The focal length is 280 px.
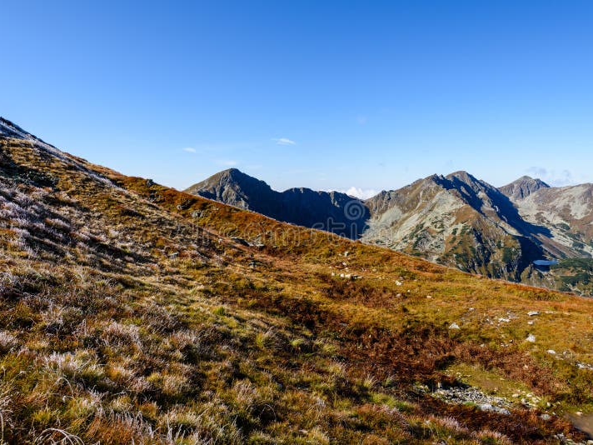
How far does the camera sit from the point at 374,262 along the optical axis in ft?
125

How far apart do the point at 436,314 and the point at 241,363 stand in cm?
1903

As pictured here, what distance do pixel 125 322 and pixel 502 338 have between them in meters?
22.1

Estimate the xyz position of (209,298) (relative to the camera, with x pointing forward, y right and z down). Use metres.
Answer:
(16.97, -5.18, 4.57)

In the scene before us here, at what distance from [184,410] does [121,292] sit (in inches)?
312

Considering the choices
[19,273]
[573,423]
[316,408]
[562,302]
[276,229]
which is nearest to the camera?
[316,408]

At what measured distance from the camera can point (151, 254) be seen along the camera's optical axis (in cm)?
2353

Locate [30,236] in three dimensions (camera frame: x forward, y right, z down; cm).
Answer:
(1418, -1308, 69)

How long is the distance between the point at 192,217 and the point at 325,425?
48.0 m

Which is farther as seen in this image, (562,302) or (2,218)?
(562,302)

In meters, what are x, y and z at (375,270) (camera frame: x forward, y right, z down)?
(35.69, 10.05, 6.14)

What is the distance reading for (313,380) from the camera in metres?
9.62

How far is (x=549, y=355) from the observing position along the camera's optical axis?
53.4ft

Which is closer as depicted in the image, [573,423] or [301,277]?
[573,423]

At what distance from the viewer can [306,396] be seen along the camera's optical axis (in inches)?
322

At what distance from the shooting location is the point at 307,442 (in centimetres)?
601

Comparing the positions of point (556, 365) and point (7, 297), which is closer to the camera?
point (7, 297)

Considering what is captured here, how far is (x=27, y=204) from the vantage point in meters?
20.4

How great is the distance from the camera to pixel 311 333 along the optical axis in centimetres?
1699

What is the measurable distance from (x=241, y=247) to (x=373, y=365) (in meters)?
25.5

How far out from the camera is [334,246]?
43.1m

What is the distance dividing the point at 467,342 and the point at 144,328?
64.3 feet

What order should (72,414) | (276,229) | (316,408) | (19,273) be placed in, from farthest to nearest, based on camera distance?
(276,229) > (19,273) > (316,408) > (72,414)
